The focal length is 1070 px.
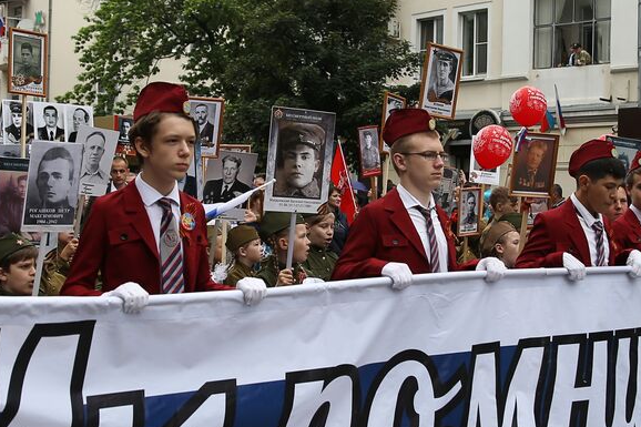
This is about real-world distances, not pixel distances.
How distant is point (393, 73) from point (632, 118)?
555 centimetres

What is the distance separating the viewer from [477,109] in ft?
91.9

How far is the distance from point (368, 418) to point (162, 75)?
40484mm

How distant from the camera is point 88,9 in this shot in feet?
158

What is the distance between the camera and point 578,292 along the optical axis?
499 centimetres

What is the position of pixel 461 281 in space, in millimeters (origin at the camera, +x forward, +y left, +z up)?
(4446, -583, -279)

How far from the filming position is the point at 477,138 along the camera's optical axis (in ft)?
39.3

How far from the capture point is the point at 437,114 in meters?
10.4

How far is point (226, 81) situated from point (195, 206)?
941 inches

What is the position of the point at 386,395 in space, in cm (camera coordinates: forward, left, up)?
(412, -25, -70)

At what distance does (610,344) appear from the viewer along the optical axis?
201 inches

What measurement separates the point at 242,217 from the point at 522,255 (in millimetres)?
6086

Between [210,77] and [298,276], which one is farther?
[210,77]

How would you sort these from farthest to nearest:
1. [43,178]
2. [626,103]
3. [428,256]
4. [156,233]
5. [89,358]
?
[626,103] > [43,178] > [428,256] > [156,233] > [89,358]

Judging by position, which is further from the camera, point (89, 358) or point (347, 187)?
point (347, 187)

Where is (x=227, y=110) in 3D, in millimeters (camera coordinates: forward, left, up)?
(27102, 2344, 2606)

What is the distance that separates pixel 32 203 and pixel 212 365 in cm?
425

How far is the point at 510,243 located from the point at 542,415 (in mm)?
2819

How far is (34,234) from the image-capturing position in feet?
29.5

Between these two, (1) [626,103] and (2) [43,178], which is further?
(1) [626,103]

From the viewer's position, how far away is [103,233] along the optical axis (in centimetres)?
402

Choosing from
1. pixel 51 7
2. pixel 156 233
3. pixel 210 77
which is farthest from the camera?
pixel 51 7

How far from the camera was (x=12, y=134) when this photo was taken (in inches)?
494
